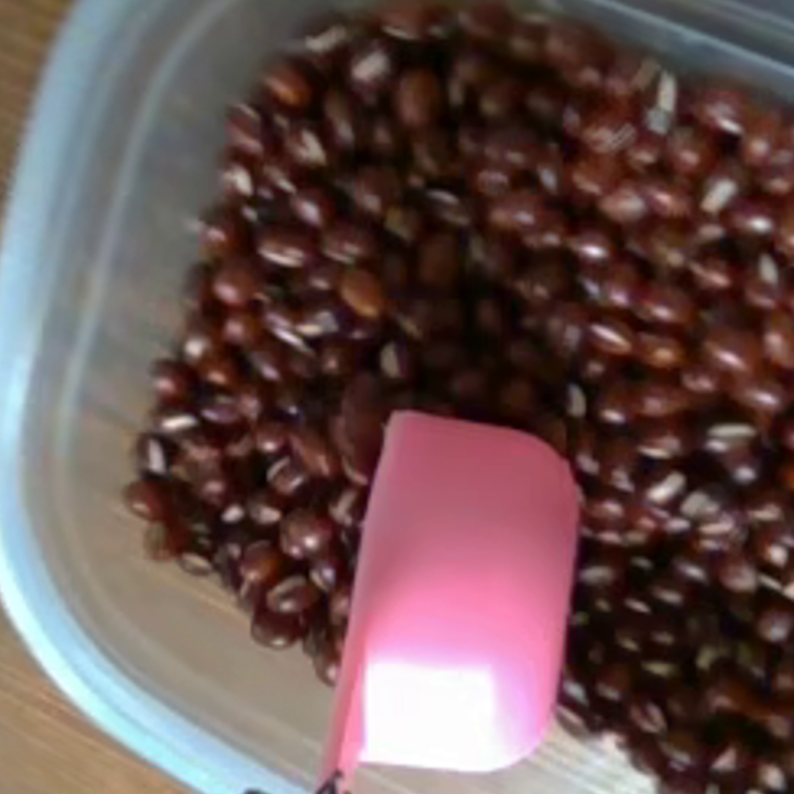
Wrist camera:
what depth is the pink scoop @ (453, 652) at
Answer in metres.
0.121 metres.

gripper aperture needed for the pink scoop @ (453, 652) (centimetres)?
2.6 centimetres.

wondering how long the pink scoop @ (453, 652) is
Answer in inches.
1.7 inches.

